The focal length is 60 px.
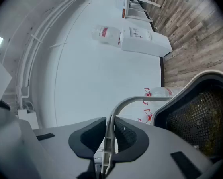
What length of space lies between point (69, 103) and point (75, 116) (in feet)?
0.86

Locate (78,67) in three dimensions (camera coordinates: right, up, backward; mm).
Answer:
(-578, 380, -929)

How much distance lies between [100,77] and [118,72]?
27.9 centimetres

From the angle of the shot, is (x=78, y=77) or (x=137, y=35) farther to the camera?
(x=78, y=77)

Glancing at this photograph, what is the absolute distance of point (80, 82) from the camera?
0.92 meters

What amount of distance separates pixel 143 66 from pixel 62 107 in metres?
1.63

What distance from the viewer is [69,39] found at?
95.7cm

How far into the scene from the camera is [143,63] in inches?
35.56

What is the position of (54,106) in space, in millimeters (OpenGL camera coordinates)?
(-1171, -364, -921)

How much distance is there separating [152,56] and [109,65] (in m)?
0.81

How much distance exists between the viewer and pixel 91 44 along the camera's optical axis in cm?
93.4

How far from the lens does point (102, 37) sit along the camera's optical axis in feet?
2.41

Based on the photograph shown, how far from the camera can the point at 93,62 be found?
924 millimetres

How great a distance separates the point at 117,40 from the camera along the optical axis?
0.76 metres

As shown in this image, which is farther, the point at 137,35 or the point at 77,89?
the point at 77,89

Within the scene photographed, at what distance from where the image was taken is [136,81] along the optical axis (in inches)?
35.43
